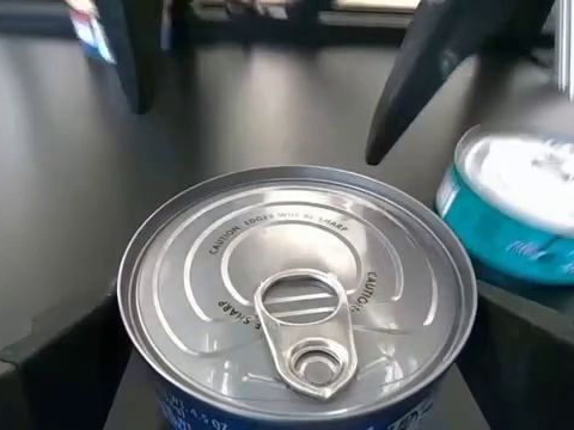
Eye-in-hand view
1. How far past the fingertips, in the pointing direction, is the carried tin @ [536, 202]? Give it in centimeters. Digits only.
5.2
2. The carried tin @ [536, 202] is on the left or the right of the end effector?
right
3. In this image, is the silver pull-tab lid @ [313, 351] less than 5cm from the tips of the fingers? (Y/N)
Y
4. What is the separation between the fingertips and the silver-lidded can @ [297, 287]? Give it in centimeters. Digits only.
2.2
